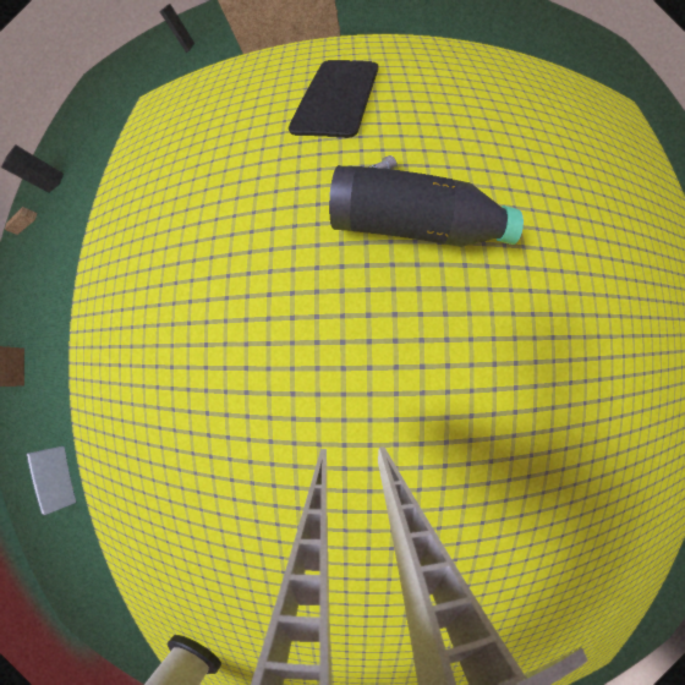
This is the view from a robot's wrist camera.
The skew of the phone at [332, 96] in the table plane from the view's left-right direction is 77 deg.
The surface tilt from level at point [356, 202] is 37 deg.
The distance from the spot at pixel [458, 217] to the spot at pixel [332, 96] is 21.6 cm.
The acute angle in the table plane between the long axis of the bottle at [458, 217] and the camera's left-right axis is 9 deg.
